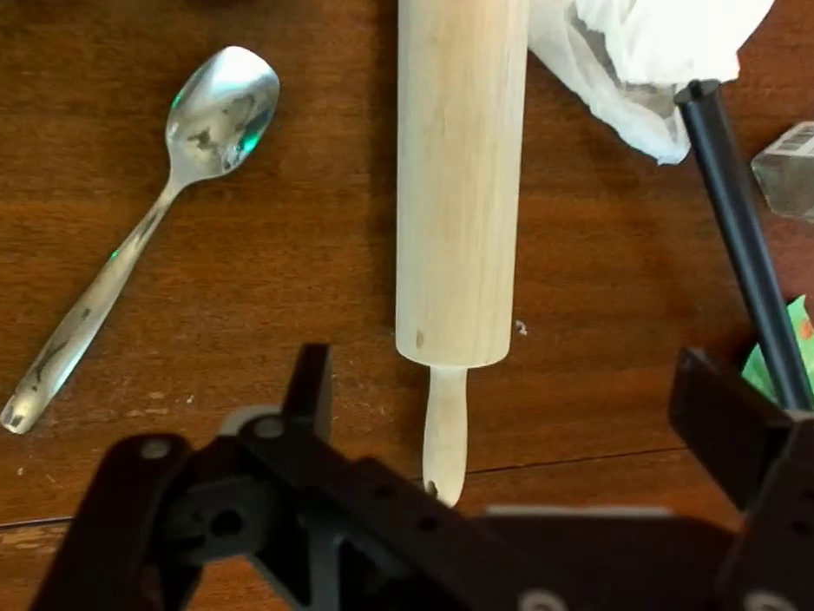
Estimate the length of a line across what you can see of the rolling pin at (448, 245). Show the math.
Real size ~ 5.5 cm
Opposite edges: (395, 245), (515, 246)
Size in pixels = sqrt((515 - 395)**2 + (246 - 245)**2) = 120 px
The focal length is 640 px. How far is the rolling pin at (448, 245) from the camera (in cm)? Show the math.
Depth = focal length * real size / size in pixels = 640 * 5.5 / 120 = 29.3 cm
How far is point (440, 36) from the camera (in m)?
0.26
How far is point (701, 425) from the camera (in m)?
0.14
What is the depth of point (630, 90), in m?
0.33
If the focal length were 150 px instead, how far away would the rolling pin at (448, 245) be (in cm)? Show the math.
Depth = focal length * real size / size in pixels = 150 * 5.5 / 120 = 6.9 cm
